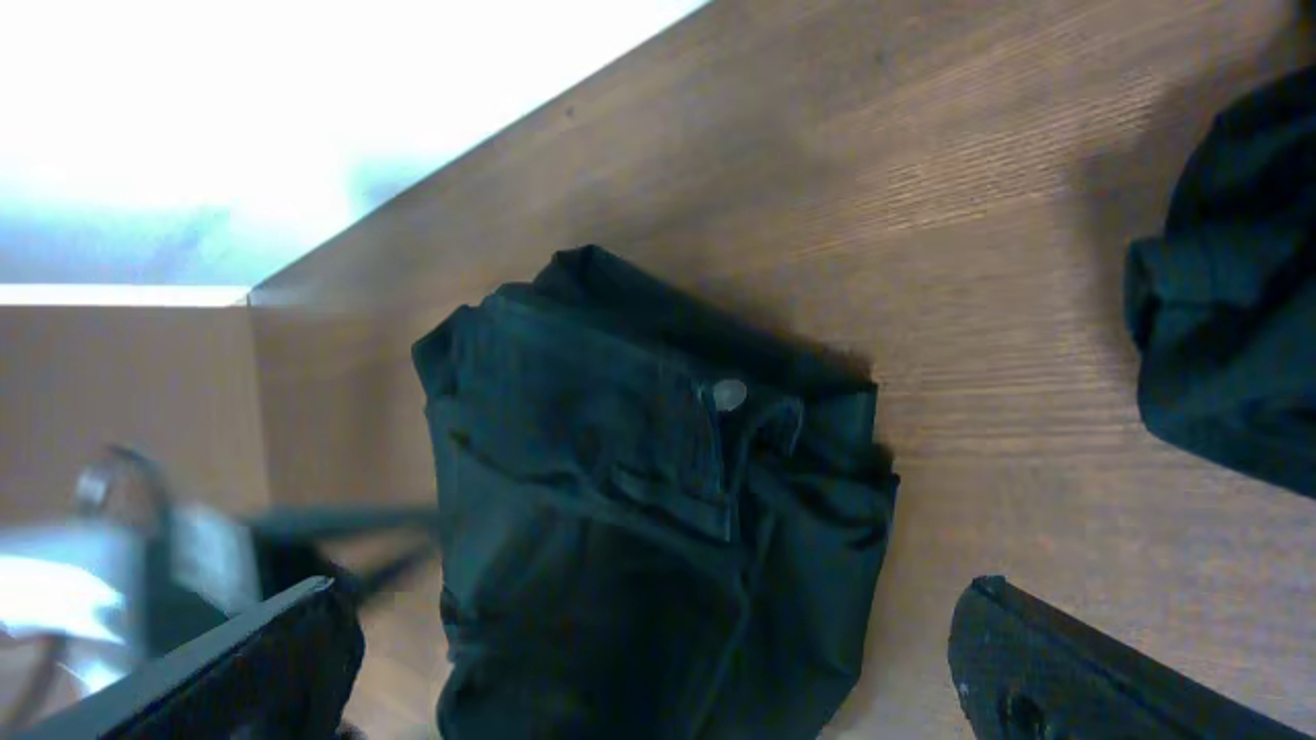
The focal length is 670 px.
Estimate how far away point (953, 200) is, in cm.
27.6
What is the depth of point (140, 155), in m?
0.483
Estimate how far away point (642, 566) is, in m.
0.312
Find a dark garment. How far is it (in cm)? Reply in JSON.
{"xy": [1222, 276], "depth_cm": 18.2}
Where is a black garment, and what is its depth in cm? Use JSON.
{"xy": [665, 502], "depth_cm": 29.5}
